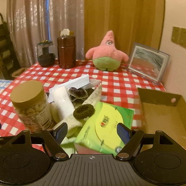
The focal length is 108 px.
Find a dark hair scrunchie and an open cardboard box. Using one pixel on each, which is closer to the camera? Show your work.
Dark hair scrunchie: pixel (83, 111), depth ≈ 24.3 cm
Open cardboard box: pixel (163, 108), depth ≈ 35.7 cm
Comparison: 24.3 < 35.7
Closer to the camera: dark hair scrunchie
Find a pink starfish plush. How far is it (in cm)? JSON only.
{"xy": [106, 54], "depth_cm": 52.1}
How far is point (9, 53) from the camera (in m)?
1.61
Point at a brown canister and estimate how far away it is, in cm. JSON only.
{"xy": [66, 51], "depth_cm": 56.3}
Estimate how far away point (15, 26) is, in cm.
128.6
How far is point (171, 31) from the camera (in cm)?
36.4
